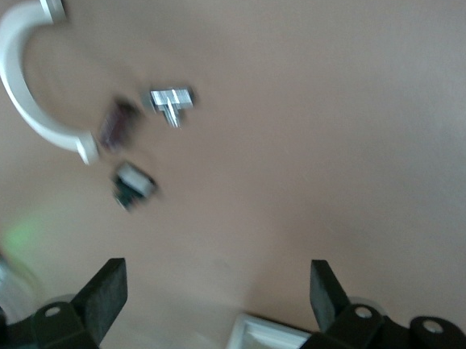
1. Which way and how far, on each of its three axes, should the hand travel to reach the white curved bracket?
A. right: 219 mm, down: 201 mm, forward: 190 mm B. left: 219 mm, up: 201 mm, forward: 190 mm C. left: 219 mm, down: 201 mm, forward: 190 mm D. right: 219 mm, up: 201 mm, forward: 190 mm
B
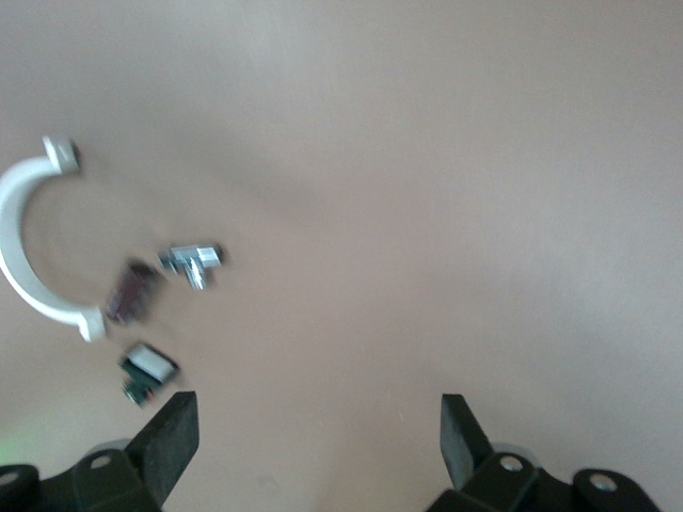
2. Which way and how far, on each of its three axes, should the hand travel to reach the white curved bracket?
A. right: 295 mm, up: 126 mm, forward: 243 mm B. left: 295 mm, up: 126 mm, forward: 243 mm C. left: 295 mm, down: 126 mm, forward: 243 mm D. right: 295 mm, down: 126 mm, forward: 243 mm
B
